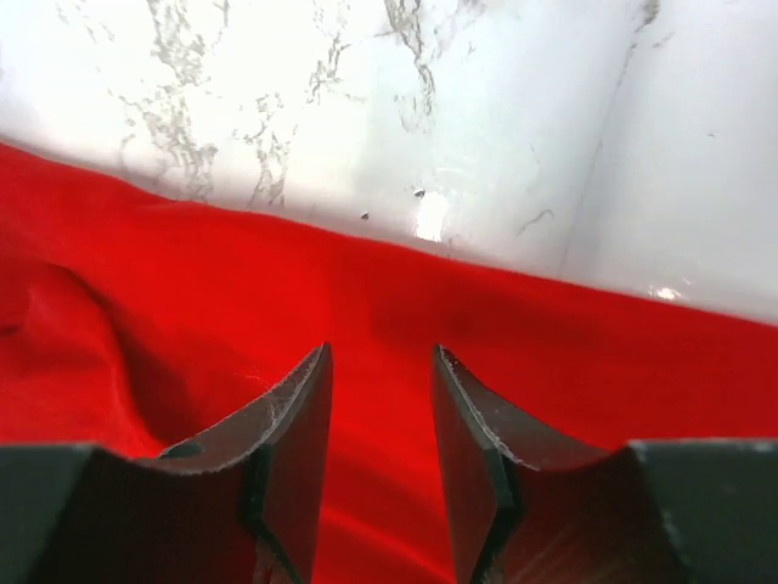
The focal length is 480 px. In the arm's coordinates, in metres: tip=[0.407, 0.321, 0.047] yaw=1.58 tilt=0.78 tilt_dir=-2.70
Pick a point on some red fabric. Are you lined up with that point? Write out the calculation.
Red fabric: at (152, 310)
Spot straight below the gripper: (409, 338)
Offset right in the image ≈ -0.121 m
Offset up in the image ≈ 0.002 m
Image right, in the arm's axes = (cos(yaw), sin(yaw)) = (cos(1.58), sin(1.58)) = (-0.009, 1.000)
Image up, in the arm's axes = (-sin(yaw), cos(yaw)) = (-1.000, -0.009)
Move = offset right × image right + offset up × image up = -0.121 × (-0.009, 1.000) + 0.002 × (-1.000, -0.009) = (-0.001, -0.121) m
Goal = tip + move = (0.407, 0.321) + (-0.001, -0.121) = (0.406, 0.200) m
Length of the move = √((-0.001)² + (-0.121)²) = 0.121 m
Lined up (within 0.02 m)? 0.121 ≥ 0.02, so no
